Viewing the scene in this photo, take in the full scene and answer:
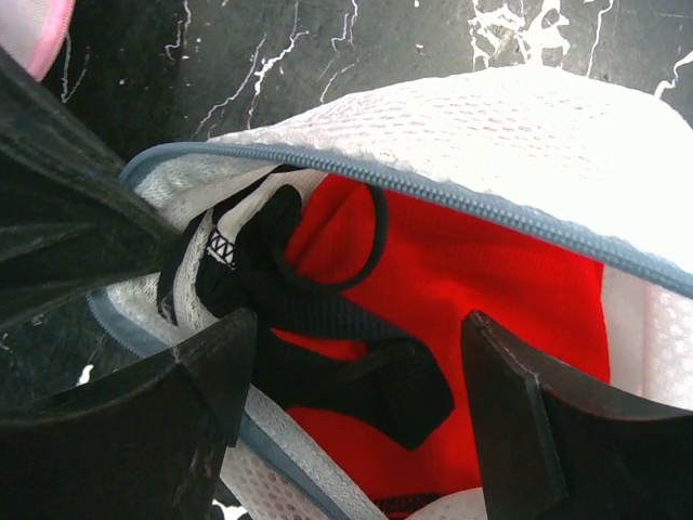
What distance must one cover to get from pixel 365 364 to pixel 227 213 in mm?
63

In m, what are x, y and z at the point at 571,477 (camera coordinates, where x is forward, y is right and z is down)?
(0.063, 0.032, 0.031)

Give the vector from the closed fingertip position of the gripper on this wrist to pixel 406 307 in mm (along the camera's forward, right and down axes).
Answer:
(26, 19, -1)

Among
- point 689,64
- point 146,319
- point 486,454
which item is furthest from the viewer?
point 689,64

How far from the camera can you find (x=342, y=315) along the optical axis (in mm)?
147

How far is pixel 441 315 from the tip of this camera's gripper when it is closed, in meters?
0.040

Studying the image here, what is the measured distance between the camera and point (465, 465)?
157 millimetres

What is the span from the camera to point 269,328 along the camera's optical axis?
0.494ft

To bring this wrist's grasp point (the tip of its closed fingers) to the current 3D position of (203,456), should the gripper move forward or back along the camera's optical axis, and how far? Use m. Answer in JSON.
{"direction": "back", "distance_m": 0.047}

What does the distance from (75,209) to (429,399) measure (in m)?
0.111

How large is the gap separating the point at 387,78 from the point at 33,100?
0.455 ft

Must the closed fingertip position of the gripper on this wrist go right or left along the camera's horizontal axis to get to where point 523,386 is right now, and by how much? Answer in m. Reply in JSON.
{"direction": "right", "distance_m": 0.029}

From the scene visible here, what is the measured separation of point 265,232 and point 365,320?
43 mm

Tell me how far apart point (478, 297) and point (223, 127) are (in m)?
0.130

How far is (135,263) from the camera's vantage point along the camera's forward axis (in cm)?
13.6

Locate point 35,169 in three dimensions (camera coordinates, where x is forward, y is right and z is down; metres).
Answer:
(0.095, -0.060, -0.018)

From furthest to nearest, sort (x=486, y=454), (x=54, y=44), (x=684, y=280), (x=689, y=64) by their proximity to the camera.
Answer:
(x=689, y=64), (x=54, y=44), (x=486, y=454), (x=684, y=280)

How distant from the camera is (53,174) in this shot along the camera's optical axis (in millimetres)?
98

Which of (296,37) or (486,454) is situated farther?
(296,37)

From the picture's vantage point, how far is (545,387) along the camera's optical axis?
80mm

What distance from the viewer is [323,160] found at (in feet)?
0.314

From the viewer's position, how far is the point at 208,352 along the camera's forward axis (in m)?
0.107

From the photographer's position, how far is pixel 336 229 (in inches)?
7.09

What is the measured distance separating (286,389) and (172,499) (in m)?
0.062

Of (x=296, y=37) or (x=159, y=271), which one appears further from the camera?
(x=296, y=37)

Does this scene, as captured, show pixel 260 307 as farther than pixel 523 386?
Yes

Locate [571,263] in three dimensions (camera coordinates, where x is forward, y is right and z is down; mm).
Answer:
(167, 83, 1)
